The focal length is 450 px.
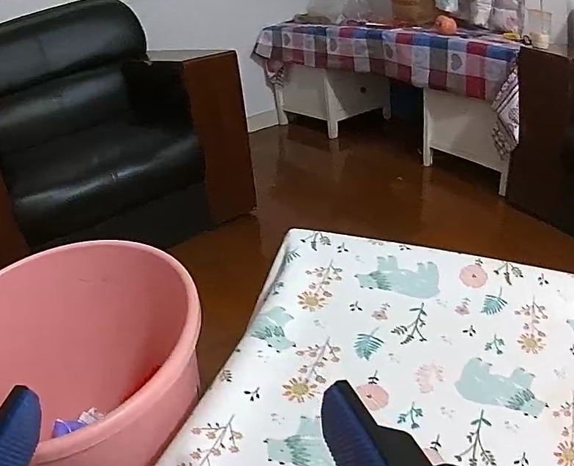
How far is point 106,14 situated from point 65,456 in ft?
5.423

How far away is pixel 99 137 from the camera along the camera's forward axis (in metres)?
1.281

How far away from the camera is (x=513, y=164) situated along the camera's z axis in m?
1.358

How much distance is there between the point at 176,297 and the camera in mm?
324

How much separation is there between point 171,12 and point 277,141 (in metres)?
0.770

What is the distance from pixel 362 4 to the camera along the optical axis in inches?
73.66

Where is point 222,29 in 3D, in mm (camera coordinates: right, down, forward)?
(-256, -950, 1937)

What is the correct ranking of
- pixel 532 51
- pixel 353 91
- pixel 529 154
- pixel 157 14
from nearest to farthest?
pixel 532 51 < pixel 529 154 < pixel 157 14 < pixel 353 91

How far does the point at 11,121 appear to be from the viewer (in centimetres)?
122.9

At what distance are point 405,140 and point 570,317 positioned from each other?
1816mm

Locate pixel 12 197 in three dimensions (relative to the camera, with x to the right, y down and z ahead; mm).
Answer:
(-671, -102, 968)

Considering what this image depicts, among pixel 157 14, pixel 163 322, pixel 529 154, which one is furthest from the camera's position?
pixel 157 14

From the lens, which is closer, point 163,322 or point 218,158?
point 163,322

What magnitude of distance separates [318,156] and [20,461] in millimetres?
1867

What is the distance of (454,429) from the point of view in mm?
237

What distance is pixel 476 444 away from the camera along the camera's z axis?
0.745 ft

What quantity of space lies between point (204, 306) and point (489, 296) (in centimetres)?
86.3

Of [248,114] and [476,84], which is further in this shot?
[248,114]

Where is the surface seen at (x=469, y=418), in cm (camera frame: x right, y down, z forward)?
(11.7, 10.7, 24.3)

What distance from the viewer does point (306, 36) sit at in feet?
6.162

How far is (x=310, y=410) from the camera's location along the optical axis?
0.256 meters

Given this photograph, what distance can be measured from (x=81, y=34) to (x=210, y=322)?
1126 mm

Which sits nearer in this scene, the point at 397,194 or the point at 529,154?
the point at 529,154
